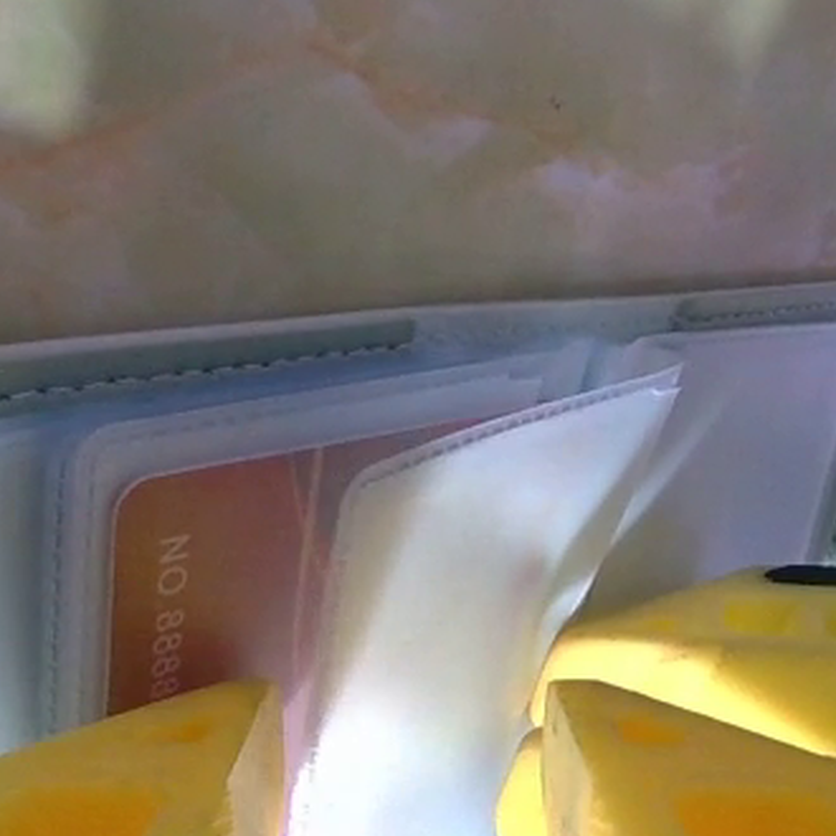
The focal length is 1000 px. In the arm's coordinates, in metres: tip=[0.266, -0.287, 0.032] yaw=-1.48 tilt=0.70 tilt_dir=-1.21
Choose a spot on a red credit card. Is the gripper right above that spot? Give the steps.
Red credit card: pixel (211, 561)
Where the gripper would land: (356, 623)
Error right in the picture ≈ -0.016 m
Error up in the picture ≈ 0.013 m
Picture right, in the arm's axes = (cos(yaw), sin(yaw)) = (cos(-1.48), sin(-1.48)) = (0.091, -0.996)
Picture up, in the arm's axes = (-sin(yaw), cos(yaw)) = (0.996, 0.091)
Move = error right · picture right + error up · picture up = -0.016 · (0.091, -0.996) + 0.013 · (0.996, 0.091) = (0.011, 0.017) m
Target = tip + move = (0.266, -0.287) + (0.011, 0.017) = (0.277, -0.270) m
Length of the move = √(0.011² + 0.017²) = 0.02025 m
Lined up (within 0.02 m)? 0.02025 ≥ 0.02, so no
